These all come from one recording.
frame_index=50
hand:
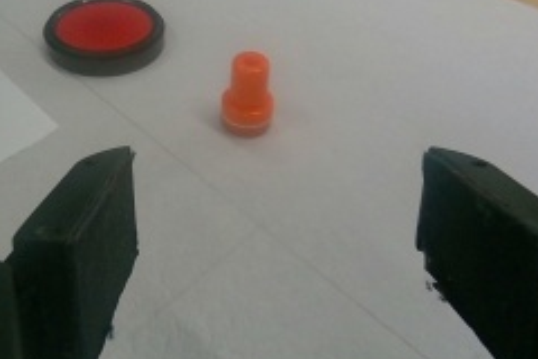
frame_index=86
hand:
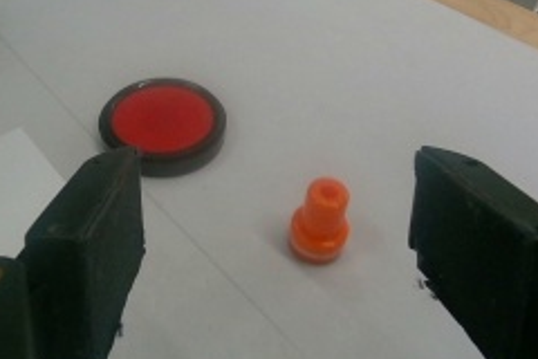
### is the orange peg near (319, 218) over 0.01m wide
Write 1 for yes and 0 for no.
1

